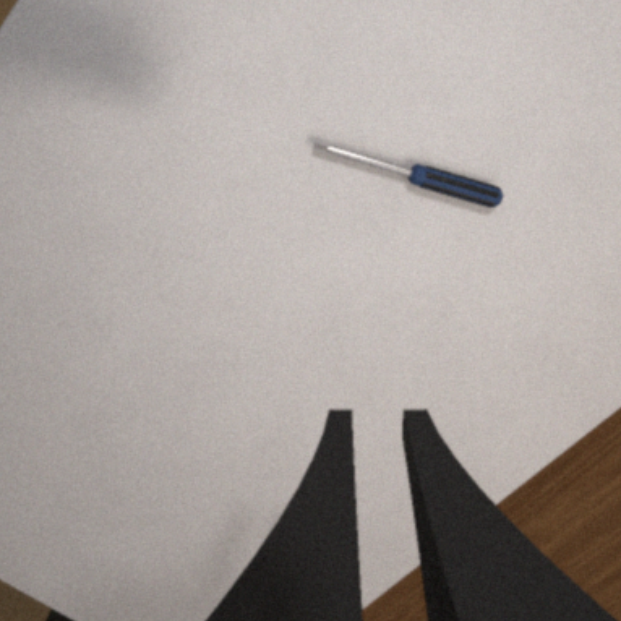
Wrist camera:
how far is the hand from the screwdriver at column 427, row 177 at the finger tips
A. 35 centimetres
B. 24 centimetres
B. 24 centimetres
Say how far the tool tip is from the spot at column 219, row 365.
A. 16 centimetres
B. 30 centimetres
B. 30 centimetres
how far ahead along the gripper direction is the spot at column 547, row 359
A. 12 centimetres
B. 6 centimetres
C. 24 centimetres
C. 24 centimetres
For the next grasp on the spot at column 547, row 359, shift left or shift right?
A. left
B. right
B. right
